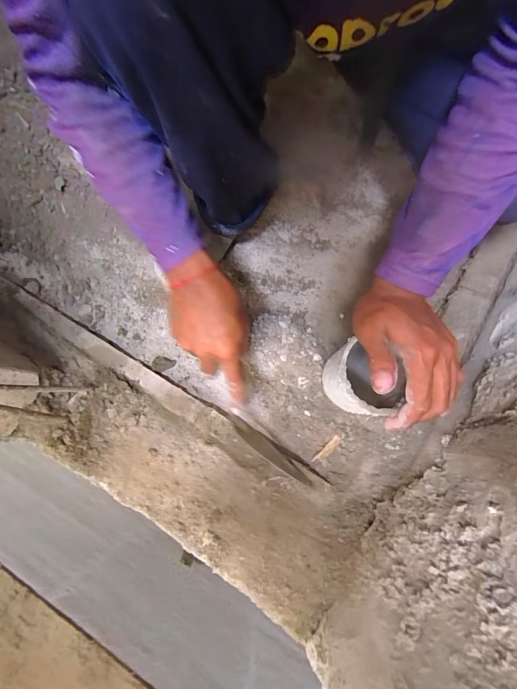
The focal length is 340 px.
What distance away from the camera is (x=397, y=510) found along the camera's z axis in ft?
1.225

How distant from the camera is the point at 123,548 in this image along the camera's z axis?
6.656 feet

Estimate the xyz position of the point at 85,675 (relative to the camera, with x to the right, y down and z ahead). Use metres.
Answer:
(-0.205, 0.391, 0.408)

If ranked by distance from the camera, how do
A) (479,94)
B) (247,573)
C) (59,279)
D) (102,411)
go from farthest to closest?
1. (59,279)
2. (102,411)
3. (247,573)
4. (479,94)

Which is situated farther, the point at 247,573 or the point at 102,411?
the point at 102,411

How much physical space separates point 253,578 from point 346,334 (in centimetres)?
36.2

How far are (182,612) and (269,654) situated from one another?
0.518 m

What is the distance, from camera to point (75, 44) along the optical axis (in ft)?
0.851

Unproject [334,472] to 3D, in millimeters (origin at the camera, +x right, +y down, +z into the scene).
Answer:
(106, 179, 481)

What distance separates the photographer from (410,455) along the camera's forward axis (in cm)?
44.9

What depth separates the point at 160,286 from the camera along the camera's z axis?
0.579 m

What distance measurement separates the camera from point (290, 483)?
1.520 ft

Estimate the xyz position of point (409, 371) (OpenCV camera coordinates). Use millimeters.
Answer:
(136, 24, 310)

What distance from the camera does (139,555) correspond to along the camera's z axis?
2.040 meters

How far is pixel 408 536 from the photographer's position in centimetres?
33.6

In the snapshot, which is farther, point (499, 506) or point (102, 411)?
point (102, 411)

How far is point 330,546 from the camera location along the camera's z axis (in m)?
0.438

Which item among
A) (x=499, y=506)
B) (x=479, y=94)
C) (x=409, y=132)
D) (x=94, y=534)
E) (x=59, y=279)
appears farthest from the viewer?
(x=94, y=534)

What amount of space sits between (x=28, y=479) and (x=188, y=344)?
7.019ft

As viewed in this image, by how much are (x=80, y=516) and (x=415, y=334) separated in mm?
2345

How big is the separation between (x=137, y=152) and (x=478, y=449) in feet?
1.350

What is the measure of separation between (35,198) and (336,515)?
2.366ft

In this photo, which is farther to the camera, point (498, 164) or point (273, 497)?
point (273, 497)
